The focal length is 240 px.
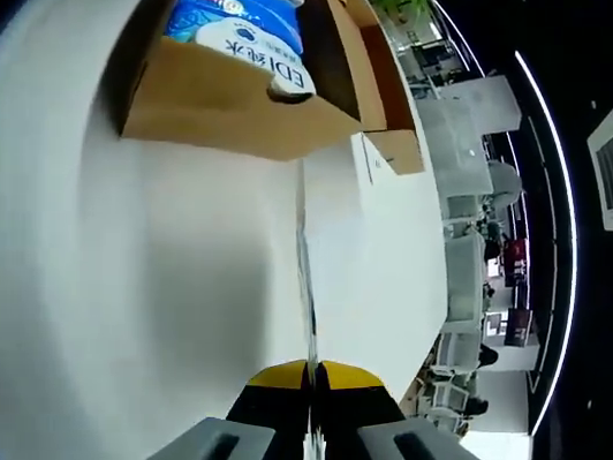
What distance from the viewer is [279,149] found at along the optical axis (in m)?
0.198

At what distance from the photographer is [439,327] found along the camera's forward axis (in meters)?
0.662

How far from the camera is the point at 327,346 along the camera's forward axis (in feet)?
0.803

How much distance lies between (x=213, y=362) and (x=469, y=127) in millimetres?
1160

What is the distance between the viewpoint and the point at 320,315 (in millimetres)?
243

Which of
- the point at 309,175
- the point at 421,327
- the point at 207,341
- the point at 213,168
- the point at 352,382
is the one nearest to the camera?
the point at 352,382

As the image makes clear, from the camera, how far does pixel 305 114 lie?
14.7 cm

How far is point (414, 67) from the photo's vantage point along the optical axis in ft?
13.530

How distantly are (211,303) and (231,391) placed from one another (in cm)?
7.4

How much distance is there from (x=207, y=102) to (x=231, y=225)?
0.096 m

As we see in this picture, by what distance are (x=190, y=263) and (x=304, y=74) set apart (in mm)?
174

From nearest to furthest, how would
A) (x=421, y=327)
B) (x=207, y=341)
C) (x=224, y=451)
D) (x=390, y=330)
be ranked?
(x=224, y=451) → (x=207, y=341) → (x=390, y=330) → (x=421, y=327)

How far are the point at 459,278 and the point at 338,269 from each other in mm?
881

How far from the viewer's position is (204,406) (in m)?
0.135

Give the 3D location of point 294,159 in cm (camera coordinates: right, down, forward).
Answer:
(-1.1, -6.7, 22.5)

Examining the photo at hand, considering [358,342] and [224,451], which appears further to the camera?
[358,342]

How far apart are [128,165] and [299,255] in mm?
163

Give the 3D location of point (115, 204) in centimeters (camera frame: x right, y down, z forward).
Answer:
(-11.9, -1.9, 11.9)

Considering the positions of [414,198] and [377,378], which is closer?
[377,378]

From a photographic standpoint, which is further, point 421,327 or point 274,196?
point 421,327

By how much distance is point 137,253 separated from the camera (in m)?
0.127

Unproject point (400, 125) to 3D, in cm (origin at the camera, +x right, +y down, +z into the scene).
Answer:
(13.1, -15.0, 30.4)

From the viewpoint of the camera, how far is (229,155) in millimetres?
189
